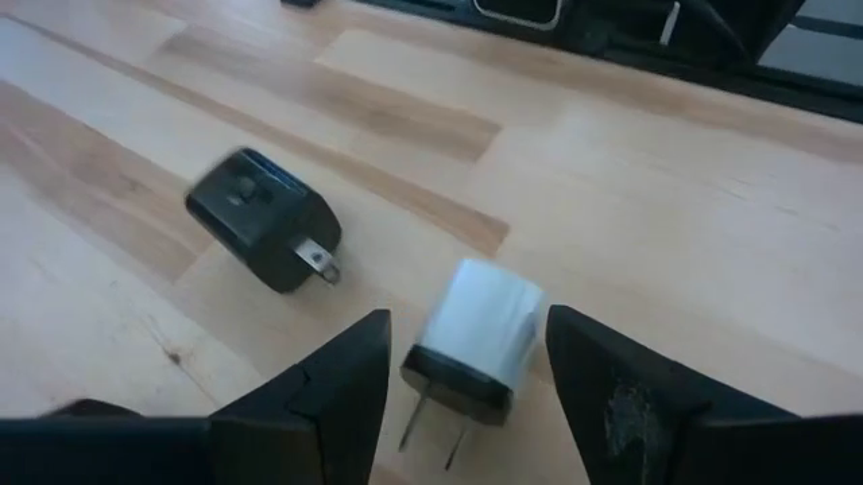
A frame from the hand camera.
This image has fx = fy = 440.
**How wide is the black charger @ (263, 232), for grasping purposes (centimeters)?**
3.1 cm.

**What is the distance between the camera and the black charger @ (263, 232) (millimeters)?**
132 mm.

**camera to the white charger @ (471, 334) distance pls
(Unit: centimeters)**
10.7 cm.

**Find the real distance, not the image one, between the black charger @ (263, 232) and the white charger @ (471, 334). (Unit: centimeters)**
7.1 cm.

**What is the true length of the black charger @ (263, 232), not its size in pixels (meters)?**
0.055 m.

